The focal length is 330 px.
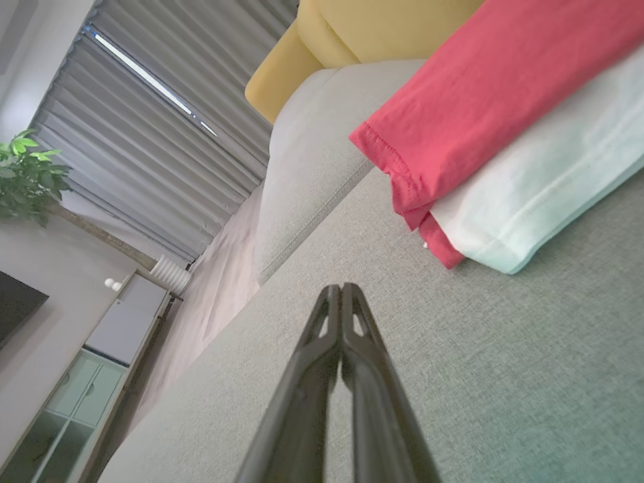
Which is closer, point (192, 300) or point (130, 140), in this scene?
point (192, 300)

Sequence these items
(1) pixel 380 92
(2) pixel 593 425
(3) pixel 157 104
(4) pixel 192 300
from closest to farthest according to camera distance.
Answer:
(2) pixel 593 425 → (1) pixel 380 92 → (4) pixel 192 300 → (3) pixel 157 104

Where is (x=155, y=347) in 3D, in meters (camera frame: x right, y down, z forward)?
(-1.386, 0.890, 2.749)

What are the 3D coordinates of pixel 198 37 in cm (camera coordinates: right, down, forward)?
(-110.9, -183.7, 314.8)

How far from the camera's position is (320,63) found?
2493 millimetres

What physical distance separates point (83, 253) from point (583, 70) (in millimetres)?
3762

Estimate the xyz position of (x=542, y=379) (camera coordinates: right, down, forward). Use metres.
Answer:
(0.086, 0.054, 0.120)

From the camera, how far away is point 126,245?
3248 millimetres

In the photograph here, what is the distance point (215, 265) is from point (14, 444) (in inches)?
66.52

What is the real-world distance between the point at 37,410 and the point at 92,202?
257.4 cm

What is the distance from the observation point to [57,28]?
2978 millimetres

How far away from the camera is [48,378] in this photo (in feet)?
6.929

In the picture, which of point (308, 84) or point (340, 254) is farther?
point (308, 84)

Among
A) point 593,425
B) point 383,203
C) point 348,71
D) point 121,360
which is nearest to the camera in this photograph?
point 593,425

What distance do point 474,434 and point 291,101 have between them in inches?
93.10

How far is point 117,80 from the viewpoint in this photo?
3.237 m

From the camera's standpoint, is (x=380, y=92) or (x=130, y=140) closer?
(x=380, y=92)

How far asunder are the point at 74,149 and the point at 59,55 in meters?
0.842

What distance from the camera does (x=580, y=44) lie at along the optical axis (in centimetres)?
14.3

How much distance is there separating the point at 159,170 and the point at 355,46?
117.47 inches

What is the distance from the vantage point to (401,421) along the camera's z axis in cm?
5.7

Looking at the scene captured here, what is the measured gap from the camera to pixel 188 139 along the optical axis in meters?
3.522

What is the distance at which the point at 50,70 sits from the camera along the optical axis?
3.109m
